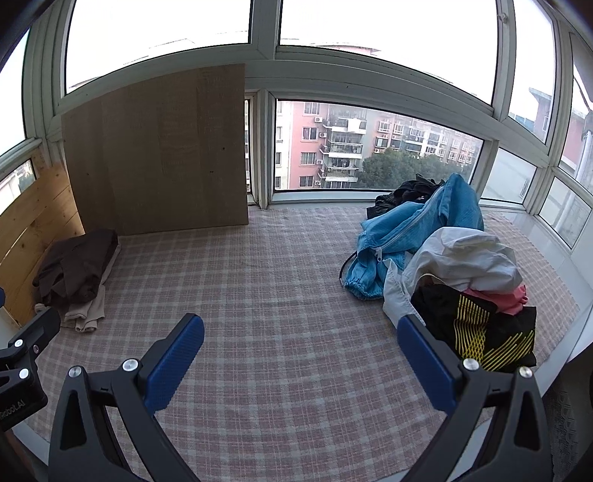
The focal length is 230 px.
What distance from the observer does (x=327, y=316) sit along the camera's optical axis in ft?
1.30

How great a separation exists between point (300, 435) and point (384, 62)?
81.9 cm

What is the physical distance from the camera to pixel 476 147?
696 millimetres

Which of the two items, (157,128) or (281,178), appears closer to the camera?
(157,128)

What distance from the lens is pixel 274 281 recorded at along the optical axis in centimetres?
45.6

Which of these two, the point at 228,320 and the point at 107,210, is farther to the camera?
the point at 107,210

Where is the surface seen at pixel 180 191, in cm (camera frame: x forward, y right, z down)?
(52.3, -29.1, -12.6)

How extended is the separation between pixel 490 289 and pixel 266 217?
0.56 meters

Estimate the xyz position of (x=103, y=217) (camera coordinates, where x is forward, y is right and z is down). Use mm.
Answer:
(503, -562, -74)

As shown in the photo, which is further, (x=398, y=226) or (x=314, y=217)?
(x=314, y=217)

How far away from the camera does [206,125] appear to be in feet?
1.50

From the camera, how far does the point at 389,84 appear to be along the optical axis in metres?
0.48

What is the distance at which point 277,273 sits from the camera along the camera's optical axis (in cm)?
47.1

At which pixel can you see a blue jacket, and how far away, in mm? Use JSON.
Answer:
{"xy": [415, 237], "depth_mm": 463}

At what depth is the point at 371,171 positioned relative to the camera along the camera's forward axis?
71.4 centimetres

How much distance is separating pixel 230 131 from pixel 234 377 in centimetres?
49.3

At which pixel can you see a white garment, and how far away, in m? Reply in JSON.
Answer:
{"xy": [461, 260], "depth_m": 0.338}

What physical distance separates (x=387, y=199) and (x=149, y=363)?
0.71m

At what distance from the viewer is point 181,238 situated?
0.55m
